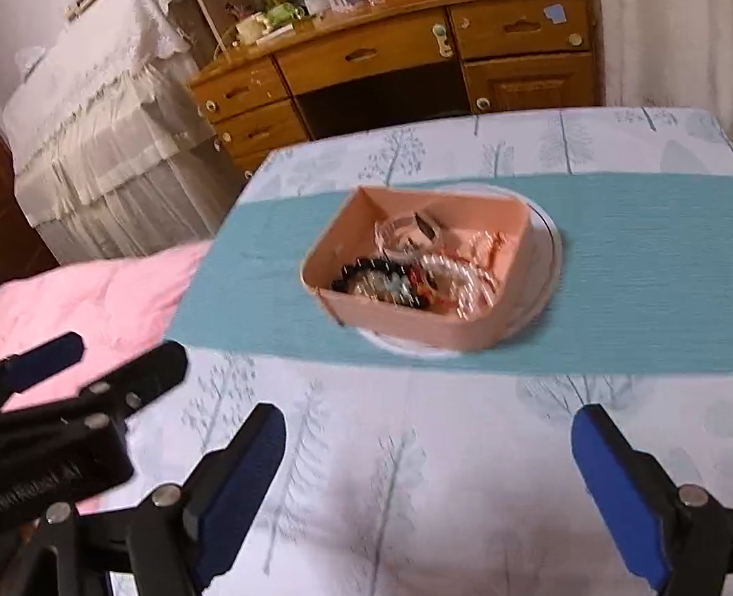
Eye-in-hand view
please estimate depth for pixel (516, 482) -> About 237 millimeters from the camera.
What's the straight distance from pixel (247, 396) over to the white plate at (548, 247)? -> Looks like 299 millimeters.
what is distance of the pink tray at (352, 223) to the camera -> Around 407 millimeters.
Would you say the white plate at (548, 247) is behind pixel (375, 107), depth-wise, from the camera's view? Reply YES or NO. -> NO
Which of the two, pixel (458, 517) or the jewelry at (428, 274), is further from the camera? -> The more distant is the jewelry at (428, 274).
